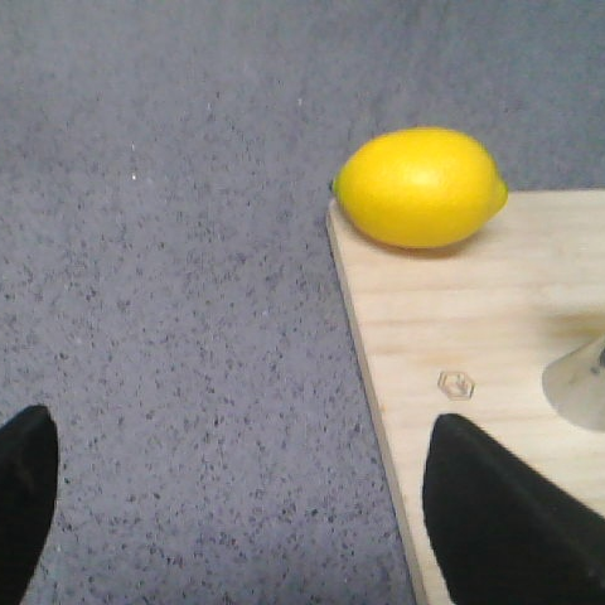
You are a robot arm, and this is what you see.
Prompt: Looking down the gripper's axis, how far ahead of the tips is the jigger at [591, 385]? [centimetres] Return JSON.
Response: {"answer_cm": 15.0}

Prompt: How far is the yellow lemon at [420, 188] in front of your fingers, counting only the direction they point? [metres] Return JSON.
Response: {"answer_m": 0.212}

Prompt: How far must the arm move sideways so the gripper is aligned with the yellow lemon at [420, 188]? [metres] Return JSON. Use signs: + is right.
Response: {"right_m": 0.091}

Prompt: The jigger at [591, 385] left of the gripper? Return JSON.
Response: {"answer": false}

